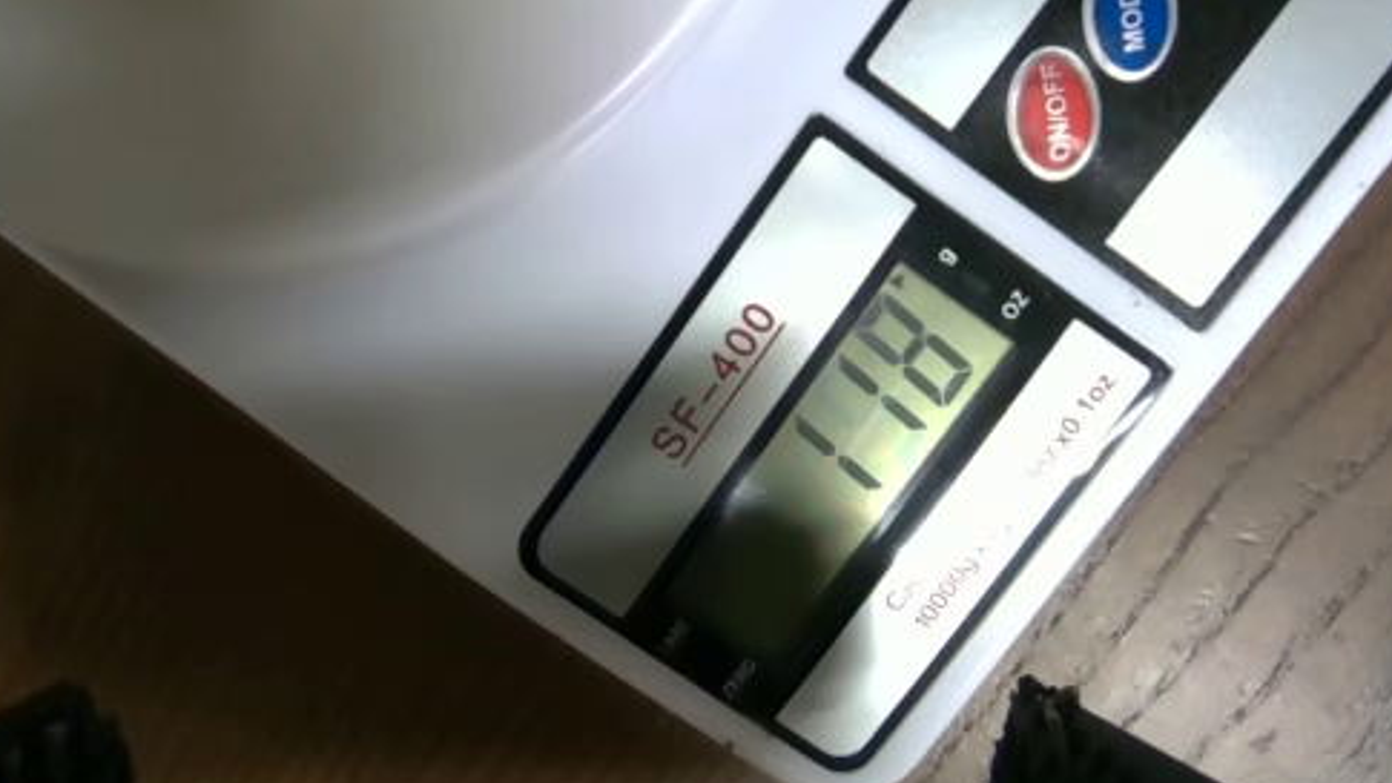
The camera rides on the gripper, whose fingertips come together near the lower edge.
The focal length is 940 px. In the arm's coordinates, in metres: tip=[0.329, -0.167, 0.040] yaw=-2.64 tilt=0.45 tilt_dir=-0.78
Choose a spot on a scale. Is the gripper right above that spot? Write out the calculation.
Scale: at (736, 236)
Where the gripper would land: (588, 675)
Error right in the picture: about 0.019 m
Error up in the picture: about 0.057 m
Picture right, in the arm's axes = (cos(yaw), sin(yaw)) = (cos(-2.64), sin(-2.64)) = (-0.877, -0.481)
Picture up, in the arm's axes = (-sin(yaw), cos(yaw)) = (0.481, -0.877)
Move = error right * picture right + error up * picture up = 0.019 * (-0.877, -0.481) + 0.057 * (0.481, -0.877) = (0.011, -0.059) m
Target = tip + move = (0.329, -0.167) + (0.011, -0.059) = (0.340, -0.226) m
Distance to move = sqrt(0.011^2 + (-0.059)^2) = 0.060 m
Lined up (within 0.02 m)? 0.060 >= 0.02, so no
